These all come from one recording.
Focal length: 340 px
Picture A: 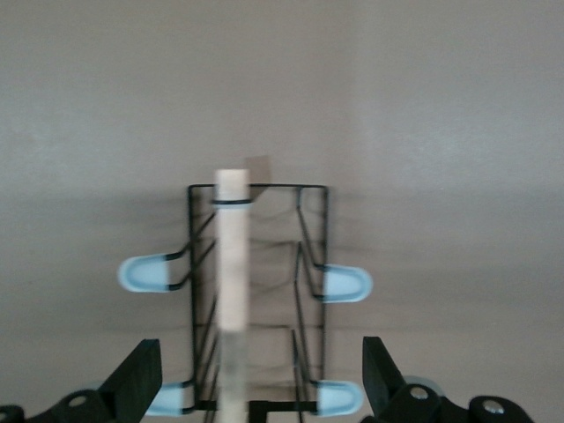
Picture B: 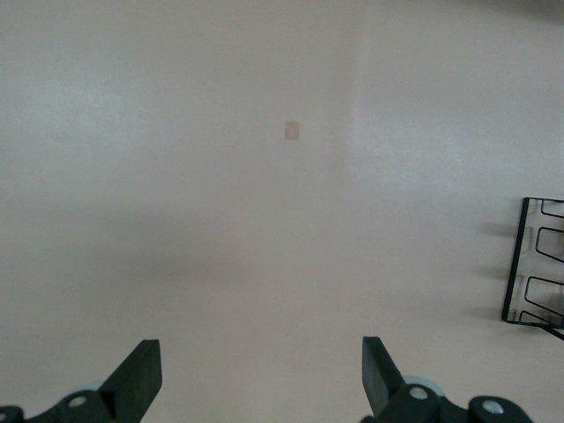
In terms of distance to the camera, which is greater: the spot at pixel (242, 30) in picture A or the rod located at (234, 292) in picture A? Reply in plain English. That's the spot at pixel (242, 30) in picture A.
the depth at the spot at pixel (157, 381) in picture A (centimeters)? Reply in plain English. Depth: 15 cm.
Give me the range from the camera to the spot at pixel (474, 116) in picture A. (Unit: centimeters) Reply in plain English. About 31 cm from the camera.
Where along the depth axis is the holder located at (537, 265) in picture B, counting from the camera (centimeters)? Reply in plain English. It's 60 cm away.
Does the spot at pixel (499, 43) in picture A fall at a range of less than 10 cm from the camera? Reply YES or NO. NO
